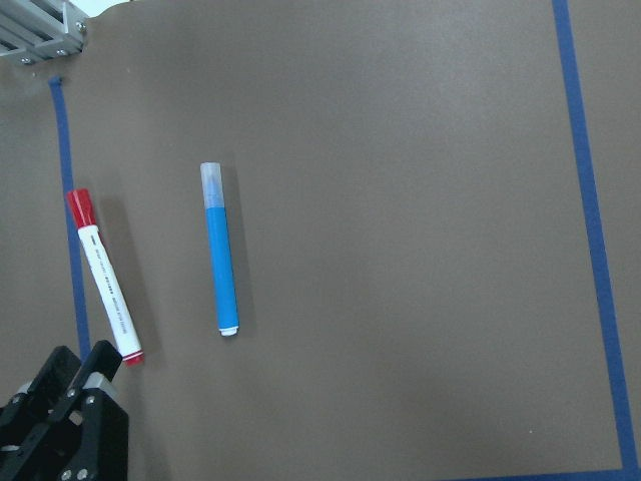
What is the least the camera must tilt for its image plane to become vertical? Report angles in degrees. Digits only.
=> 80
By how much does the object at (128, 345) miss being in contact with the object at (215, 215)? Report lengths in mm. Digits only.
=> 68
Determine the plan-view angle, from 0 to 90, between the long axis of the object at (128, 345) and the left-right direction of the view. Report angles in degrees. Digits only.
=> 67
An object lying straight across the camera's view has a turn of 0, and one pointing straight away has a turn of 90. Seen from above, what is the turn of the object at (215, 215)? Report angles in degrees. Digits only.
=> 82
